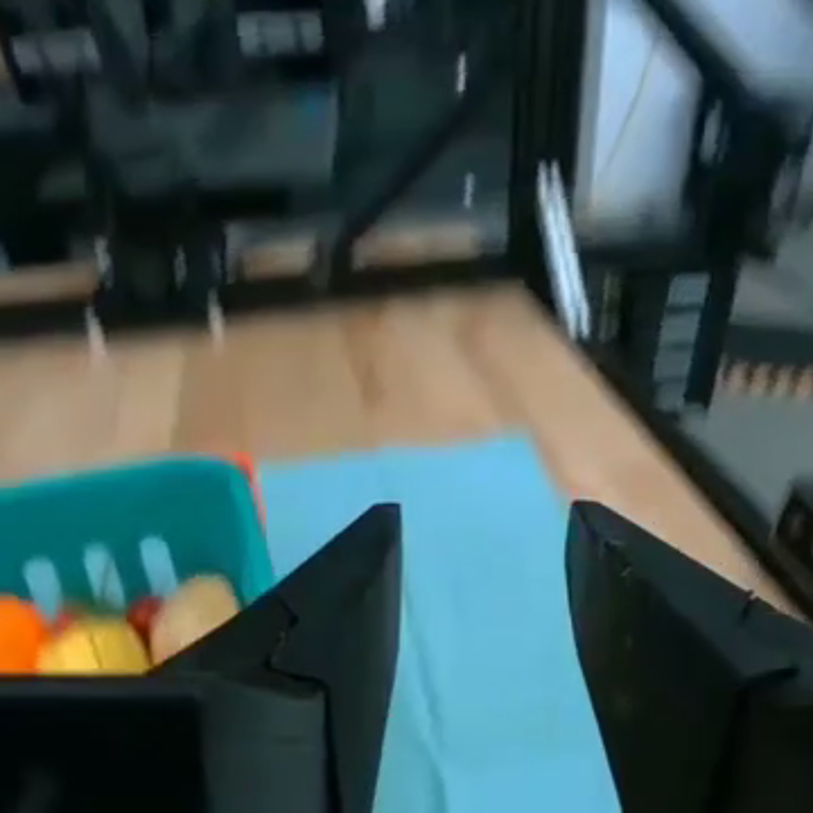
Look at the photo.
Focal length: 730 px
From the tips of the fingers, how far is it to the blue cloth at (461, 509)?
A. 68.7cm
B. 136.6cm
C. 271.4cm
D. 34.6cm
Answer:
D
How far does the TCP still need to travel forward to reach the level of the basket at (35, 554)?
A. 61.7cm
B. 35.9cm
C. 106.0cm
D. 20.9cm
Answer:
D
How far do I need to slide sideways to line up with the basket at (35, 554)?
A. left: 19.7cm
B. right: 19.7cm
Answer:
A
Should the gripper go up or down in the onboard camera view so it's aimed squarely at the basket at (35, 554)?
A. down
B. up
Answer:
A
